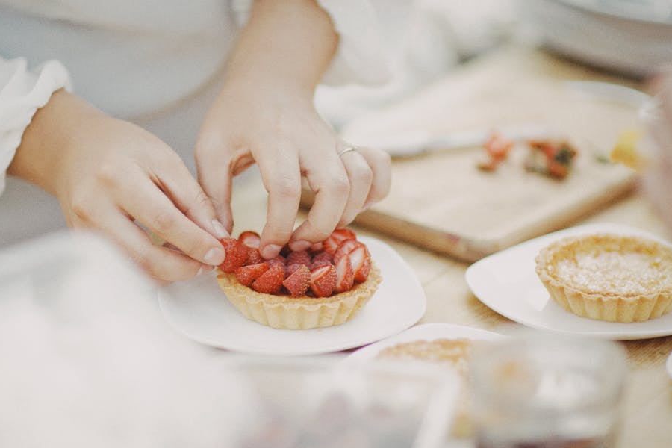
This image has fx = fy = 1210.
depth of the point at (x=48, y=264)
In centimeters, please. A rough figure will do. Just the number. 51
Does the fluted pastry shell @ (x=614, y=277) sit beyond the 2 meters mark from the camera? No
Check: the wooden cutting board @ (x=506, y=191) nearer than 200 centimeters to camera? Yes
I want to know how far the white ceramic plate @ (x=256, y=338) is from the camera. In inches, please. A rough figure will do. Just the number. 29
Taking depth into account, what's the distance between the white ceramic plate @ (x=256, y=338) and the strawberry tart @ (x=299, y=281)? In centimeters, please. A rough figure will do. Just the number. 5
